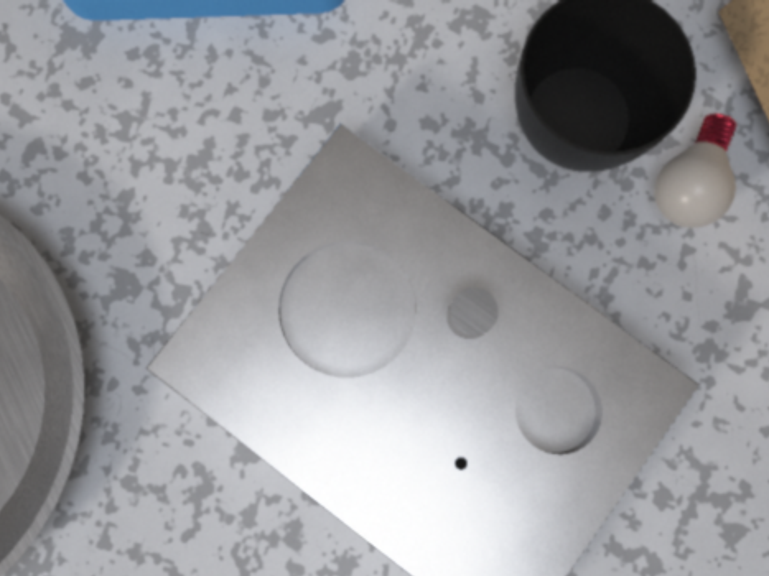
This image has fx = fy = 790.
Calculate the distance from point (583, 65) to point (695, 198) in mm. Approximately 68 millimeters.
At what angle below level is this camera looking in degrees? Approximately 82°.
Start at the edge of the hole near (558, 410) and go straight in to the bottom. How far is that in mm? Approximately 9 millimeters.
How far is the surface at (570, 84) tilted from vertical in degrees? Approximately 90°.
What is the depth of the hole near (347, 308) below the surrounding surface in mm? Approximately 5 millimeters.
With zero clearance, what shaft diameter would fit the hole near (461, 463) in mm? Approximately 5 millimeters.
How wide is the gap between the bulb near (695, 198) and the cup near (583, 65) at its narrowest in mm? Approximately 10 millimeters.
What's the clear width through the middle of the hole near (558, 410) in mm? Approximately 29 millimeters.
